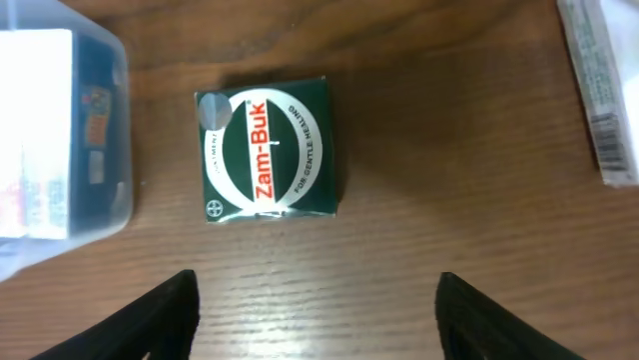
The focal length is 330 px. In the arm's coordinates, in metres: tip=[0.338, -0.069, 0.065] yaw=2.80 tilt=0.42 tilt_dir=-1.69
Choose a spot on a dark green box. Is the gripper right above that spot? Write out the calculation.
Dark green box: pixel (267, 155)
Spot straight below the gripper: (331, 242)
Error right in the image ≈ -0.027 m
Error up in the image ≈ 0.044 m
Image right, in the arm's axes = (cos(yaw), sin(yaw)) = (cos(2.80), sin(2.80)) = (-0.942, 0.335)
Image up, in the arm's axes = (-sin(yaw), cos(yaw)) = (-0.335, -0.942)
Move = error right × image right + error up × image up = -0.027 × (-0.942, 0.335) + 0.044 × (-0.335, -0.942) = (0.011, -0.050) m
Goal = tip + move = (0.338, -0.069) + (0.011, -0.050) = (0.349, -0.119) m
Length of the move = √(0.011² + (-0.050)²) = 0.051 m
Lined up (within 0.02 m)? 0.051 ≥ 0.02, so no
